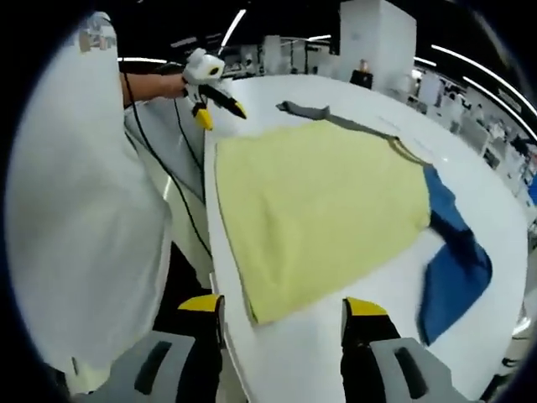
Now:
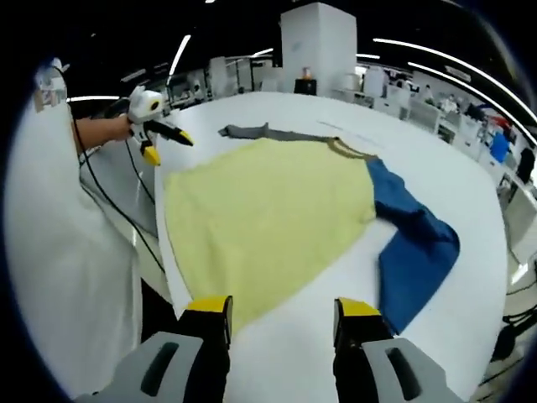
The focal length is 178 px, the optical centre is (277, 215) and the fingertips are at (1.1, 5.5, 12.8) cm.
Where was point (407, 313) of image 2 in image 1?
[440, 326]
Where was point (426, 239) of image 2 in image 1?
[467, 260]
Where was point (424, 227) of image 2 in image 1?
[468, 248]
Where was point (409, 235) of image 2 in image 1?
[454, 252]
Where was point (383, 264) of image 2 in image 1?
[429, 274]
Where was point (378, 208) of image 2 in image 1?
[433, 217]
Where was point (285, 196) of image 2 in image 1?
[347, 183]
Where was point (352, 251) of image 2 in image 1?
[406, 255]
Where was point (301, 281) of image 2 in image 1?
[356, 274]
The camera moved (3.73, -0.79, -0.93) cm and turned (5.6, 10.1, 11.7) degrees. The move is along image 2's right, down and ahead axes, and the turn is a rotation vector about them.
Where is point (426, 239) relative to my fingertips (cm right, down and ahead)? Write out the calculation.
In image 1: (467, 260)
Lens distortion: too large to triangulate
Estimated depth ≈ 18.5 cm
Right of the camera ≈ 21.0 cm
Down from the camera ≈ 3.4 cm
Offset = (right, down, depth) - fingertips = (21.0, 3.4, 18.5) - (1.1, 5.5, 12.8) = (19.9, -2.1, 5.7) cm
Would the fingertips close on that exact spot? no
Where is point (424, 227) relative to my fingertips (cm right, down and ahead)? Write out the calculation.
In image 1: (468, 248)
Lens distortion: too large to triangulate
Estimated depth ≈ 18.9 cm
Right of the camera ≈ 20.9 cm
Down from the camera ≈ 1.6 cm
Offset = (right, down, depth) - fingertips = (20.9, 1.6, 18.9) - (1.1, 5.5, 12.8) = (19.8, -3.9, 6.1) cm
Would the fingertips close on that exact spot? no
